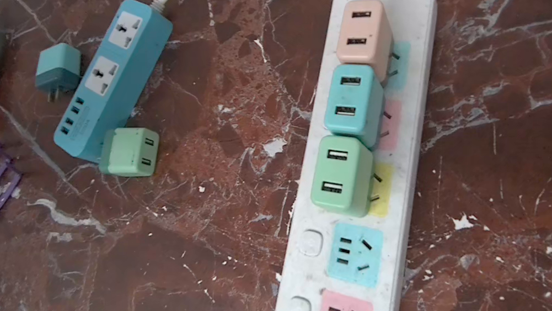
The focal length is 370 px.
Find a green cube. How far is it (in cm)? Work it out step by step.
Location: (132, 145)
Opposite edges: (102, 148), (156, 155)
Size in pixels = √((156 − 102)² + (155 − 148)²) = 54 px
Physical size ≈ 5.1 cm
Distance = focal length × physical size ÷ size in pixels = 370 × 5.1 ÷ 54 = 34.9 cm
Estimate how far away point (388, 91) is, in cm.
26.6
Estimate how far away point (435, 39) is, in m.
0.29
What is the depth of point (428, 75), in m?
0.28
